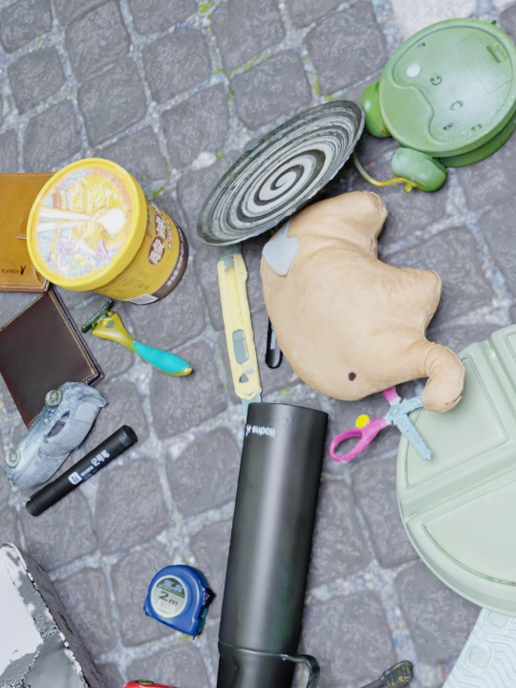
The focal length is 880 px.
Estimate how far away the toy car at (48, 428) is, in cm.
83.3
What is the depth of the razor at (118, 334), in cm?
82.8
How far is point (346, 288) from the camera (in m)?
0.66
